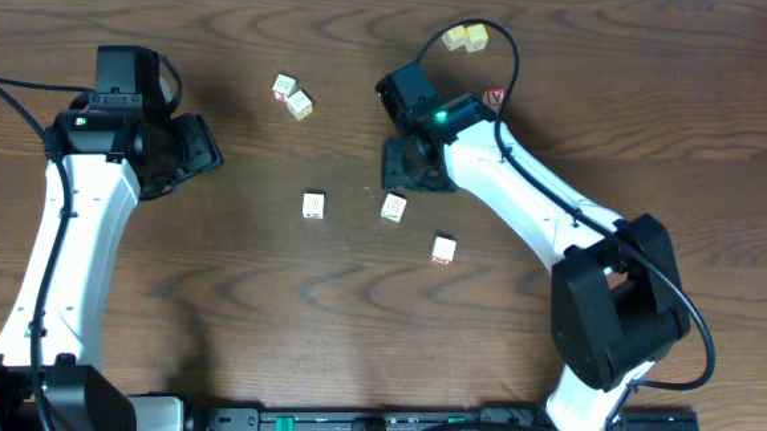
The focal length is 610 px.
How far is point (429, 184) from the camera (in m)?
0.79
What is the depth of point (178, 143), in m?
0.68
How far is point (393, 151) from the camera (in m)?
0.80
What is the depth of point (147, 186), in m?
0.70
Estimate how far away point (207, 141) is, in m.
0.72
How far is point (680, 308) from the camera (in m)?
0.48
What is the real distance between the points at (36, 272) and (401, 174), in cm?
46.8
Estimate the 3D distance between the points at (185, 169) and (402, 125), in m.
0.26
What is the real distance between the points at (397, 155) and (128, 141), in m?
0.38
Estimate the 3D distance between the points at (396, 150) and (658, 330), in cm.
39.8
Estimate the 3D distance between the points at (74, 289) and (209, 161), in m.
0.28
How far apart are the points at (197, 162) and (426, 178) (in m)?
0.28
